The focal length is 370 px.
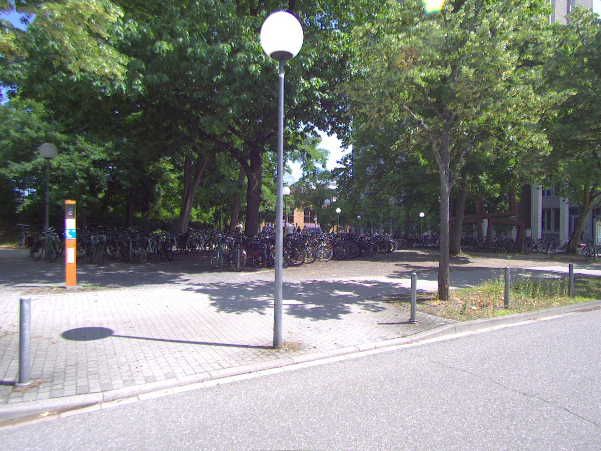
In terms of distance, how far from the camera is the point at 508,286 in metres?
9.36

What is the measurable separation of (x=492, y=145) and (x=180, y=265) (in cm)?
907

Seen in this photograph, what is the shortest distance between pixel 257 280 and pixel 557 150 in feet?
35.6

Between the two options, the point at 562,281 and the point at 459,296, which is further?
the point at 562,281

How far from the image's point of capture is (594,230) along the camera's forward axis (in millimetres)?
21002

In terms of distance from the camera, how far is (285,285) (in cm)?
852

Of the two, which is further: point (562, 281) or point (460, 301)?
point (562, 281)

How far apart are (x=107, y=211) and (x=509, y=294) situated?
106 ft

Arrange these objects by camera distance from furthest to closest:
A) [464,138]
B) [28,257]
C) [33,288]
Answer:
[28,257] → [464,138] → [33,288]

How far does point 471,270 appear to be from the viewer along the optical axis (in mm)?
12889

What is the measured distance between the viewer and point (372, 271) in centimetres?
1141

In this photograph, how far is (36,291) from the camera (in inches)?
265

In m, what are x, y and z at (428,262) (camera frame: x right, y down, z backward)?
(5.08, 1.42, -14.93)

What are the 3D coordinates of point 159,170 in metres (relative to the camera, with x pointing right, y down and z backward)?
(-13.37, -4.98, -34.73)

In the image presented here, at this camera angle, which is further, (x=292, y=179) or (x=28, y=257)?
(x=292, y=179)

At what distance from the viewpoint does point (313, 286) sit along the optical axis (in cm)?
838

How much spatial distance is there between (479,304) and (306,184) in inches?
2729

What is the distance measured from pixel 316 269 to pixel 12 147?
758 inches

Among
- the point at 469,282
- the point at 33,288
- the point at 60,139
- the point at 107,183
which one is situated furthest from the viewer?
the point at 107,183

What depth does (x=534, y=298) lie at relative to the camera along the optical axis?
26.9 feet

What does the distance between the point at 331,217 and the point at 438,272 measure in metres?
64.5

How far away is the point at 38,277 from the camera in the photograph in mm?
8038

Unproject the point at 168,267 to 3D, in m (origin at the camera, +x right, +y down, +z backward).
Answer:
(-3.85, 1.17, -10.62)
